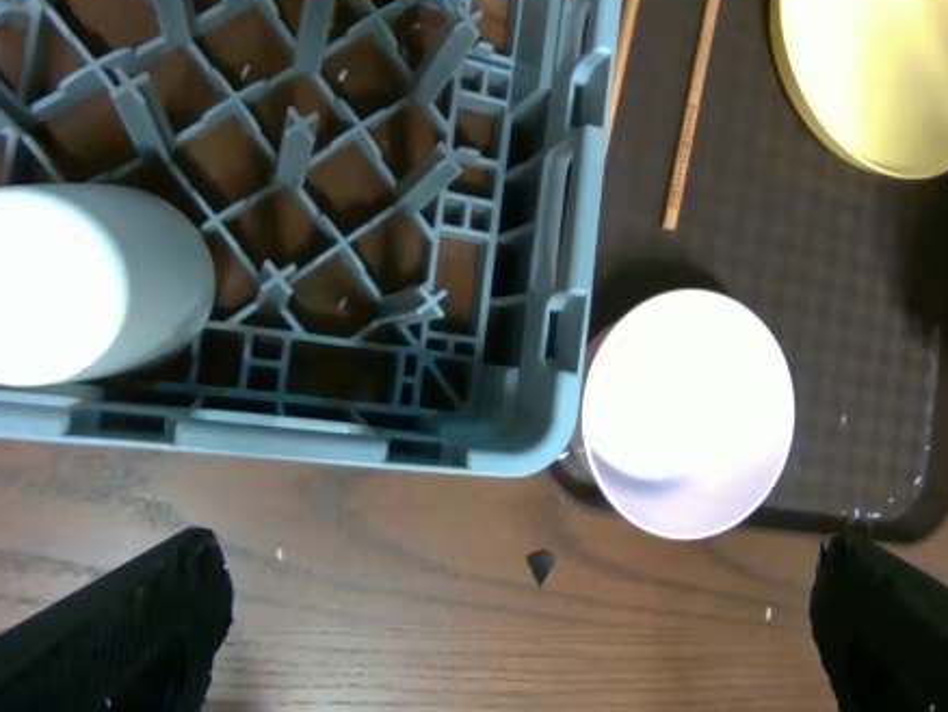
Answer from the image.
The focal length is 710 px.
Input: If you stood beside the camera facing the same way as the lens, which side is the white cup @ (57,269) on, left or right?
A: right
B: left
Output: B
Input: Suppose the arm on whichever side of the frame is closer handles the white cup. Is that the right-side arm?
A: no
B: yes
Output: A
